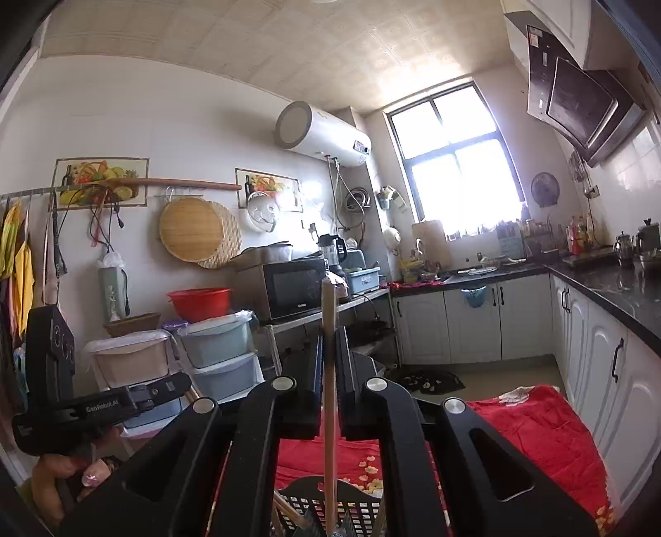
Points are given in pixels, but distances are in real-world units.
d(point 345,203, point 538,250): 177 centimeters.
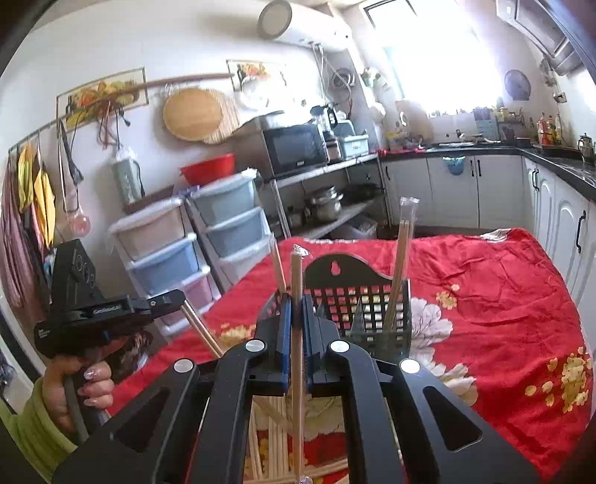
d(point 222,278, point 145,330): 49 centimeters.
